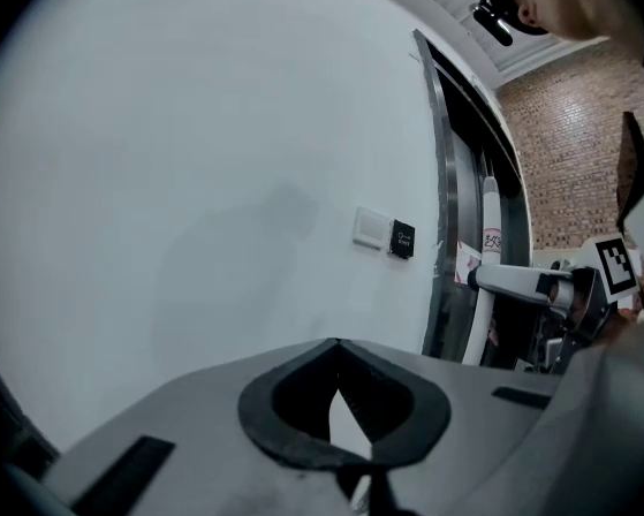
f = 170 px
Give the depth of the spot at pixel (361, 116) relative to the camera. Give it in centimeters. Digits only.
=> 40.9
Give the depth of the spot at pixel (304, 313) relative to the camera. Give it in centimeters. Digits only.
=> 33.7
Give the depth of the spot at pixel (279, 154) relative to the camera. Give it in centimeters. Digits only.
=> 33.0
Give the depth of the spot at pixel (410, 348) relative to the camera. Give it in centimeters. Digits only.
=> 43.7
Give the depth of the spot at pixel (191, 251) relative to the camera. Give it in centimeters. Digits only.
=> 27.1
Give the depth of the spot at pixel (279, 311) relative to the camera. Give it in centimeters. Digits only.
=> 32.1
